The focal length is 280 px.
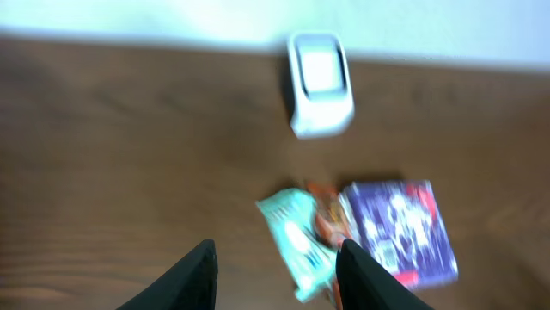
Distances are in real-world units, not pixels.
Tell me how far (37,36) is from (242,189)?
1.203 feet

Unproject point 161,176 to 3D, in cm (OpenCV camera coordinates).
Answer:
(-15.0, 2.7, 36.2)

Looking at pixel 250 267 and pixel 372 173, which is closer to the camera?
pixel 250 267

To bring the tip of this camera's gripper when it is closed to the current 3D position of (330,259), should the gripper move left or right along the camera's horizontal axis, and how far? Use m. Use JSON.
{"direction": "right", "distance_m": 0.064}

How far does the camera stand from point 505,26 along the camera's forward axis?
1.720ft

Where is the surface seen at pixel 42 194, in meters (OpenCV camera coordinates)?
(-0.273, 0.045, 0.321)

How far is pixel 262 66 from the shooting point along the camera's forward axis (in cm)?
47.2

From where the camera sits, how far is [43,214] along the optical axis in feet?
1.029

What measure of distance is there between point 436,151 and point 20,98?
633 millimetres

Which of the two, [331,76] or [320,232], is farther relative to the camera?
[331,76]

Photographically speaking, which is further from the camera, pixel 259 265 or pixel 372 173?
pixel 372 173

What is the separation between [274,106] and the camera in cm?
44.6

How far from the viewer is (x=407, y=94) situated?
0.528m

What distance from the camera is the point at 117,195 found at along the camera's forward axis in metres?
0.341

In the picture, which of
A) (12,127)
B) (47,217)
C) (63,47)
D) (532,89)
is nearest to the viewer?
(47,217)

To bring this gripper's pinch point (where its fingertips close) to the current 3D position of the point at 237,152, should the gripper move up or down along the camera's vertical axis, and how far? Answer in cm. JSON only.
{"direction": "up", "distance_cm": 3.8}

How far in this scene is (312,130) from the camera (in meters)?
0.428

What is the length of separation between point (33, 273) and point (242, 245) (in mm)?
222

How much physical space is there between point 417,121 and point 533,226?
26.3 centimetres

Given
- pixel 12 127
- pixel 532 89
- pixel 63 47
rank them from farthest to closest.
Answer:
pixel 532 89
pixel 63 47
pixel 12 127

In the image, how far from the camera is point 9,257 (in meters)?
0.292

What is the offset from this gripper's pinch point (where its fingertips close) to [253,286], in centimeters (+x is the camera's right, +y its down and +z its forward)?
(-2.7, 12.5, 24.2)

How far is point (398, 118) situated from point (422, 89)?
0.333ft

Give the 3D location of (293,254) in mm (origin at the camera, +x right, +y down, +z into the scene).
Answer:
(20, 120, 339)

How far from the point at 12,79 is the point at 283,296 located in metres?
0.449

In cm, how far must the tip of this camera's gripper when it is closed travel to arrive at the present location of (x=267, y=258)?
27.6

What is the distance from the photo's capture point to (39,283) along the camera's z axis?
29.0cm
